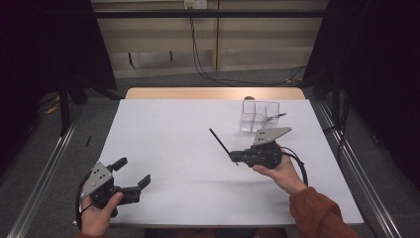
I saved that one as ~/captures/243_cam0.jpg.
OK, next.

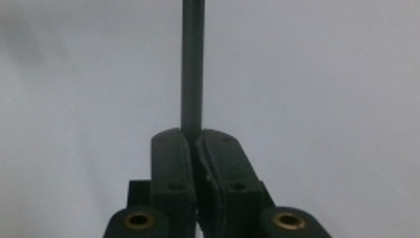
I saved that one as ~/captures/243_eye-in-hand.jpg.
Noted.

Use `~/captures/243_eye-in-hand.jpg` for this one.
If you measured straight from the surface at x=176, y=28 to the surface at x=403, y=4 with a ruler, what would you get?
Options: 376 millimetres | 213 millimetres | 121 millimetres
213 millimetres
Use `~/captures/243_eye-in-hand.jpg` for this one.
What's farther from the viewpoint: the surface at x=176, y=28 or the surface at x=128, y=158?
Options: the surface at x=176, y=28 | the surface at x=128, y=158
the surface at x=176, y=28
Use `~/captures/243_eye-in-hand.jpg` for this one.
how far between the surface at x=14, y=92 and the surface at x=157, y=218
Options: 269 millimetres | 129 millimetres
269 millimetres
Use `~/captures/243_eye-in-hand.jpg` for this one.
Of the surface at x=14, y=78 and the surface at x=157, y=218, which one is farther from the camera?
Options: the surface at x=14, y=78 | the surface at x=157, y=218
the surface at x=14, y=78
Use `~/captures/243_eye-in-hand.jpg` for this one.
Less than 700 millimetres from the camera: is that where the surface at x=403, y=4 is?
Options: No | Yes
Yes
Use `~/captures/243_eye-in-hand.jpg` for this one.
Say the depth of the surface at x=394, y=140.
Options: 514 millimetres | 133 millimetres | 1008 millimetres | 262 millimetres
262 millimetres
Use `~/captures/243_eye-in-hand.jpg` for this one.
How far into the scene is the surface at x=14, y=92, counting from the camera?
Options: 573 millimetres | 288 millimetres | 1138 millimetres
288 millimetres
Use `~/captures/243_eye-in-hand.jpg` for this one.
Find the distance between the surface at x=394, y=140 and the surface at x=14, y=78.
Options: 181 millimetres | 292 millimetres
292 millimetres
